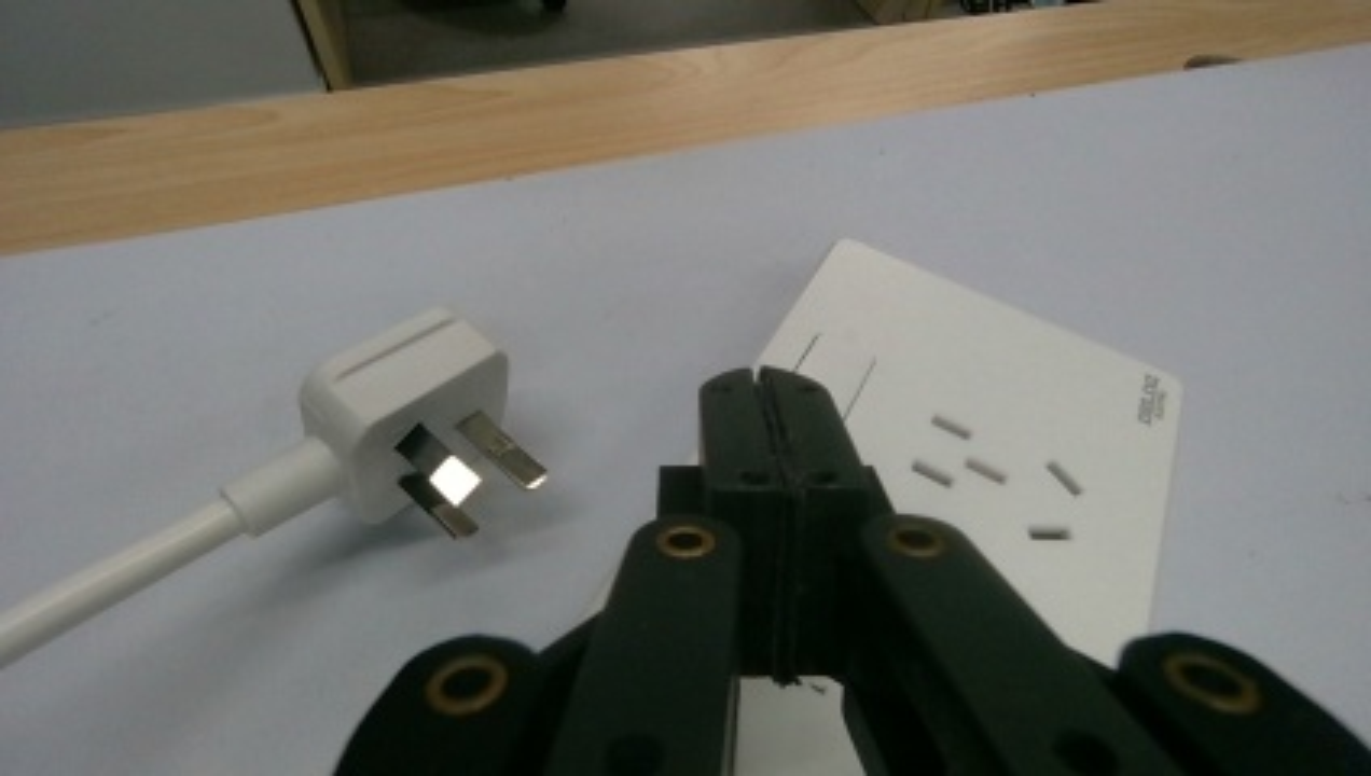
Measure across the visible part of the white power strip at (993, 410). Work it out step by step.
True size ≈ 8.7 cm
Edge pixels: (818, 274), (1159, 540)
Size in the image = sqrt((1159 - 818)^2 + (540 - 274)^2) = 432 px
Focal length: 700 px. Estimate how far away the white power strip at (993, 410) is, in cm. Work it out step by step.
Depth = focal length * true size / size in the image = 700 * 8.7 / 432 = 14.1 cm
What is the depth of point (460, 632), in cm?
13.6
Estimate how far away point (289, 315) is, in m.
0.179
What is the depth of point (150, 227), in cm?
22.3
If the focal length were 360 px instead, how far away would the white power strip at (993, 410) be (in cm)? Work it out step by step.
Depth = focal length * true size / size in the image = 360 * 8.7 / 432 = 7.2 cm
